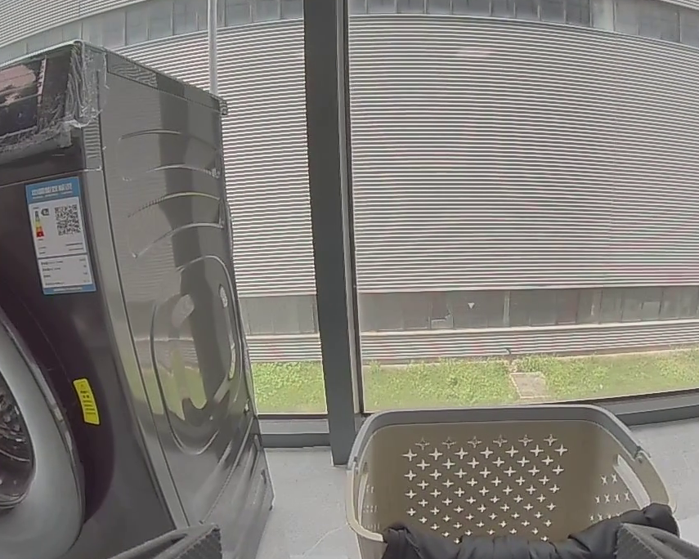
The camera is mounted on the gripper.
(1) How far is the spot at (53, 416) from me, looking through this camera?
A. 18 centimeters
B. 5 centimeters
C. 9 centimeters
D. 37 centimeters
Solution: D.
(2) Between the spot at (433, 297) and the spot at (383, 489), what's closest to the camera?
A. the spot at (383, 489)
B. the spot at (433, 297)
Solution: A.
(3) Find which of the spot at (76, 186) and the spot at (496, 13) lies farther from the camera.
A. the spot at (76, 186)
B. the spot at (496, 13)
Solution: B.
